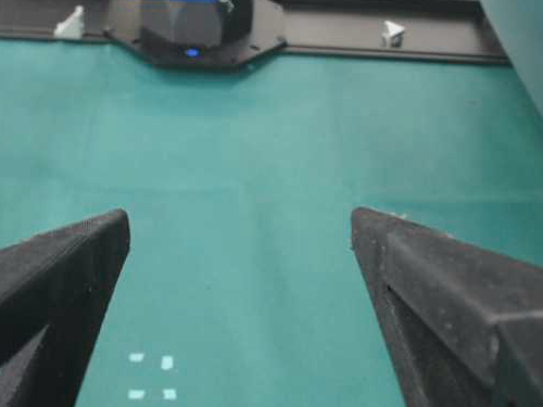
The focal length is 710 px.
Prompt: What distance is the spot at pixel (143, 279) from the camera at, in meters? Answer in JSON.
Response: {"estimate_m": 0.500}

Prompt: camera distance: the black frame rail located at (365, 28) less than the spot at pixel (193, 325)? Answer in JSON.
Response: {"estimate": false}

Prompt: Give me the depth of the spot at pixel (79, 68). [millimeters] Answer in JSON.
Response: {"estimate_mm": 692}

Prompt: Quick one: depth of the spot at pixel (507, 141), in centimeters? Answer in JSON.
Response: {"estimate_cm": 68.7}

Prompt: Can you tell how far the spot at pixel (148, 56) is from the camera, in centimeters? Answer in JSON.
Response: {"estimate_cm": 69.9}

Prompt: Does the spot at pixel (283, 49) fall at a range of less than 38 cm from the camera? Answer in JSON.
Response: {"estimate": false}

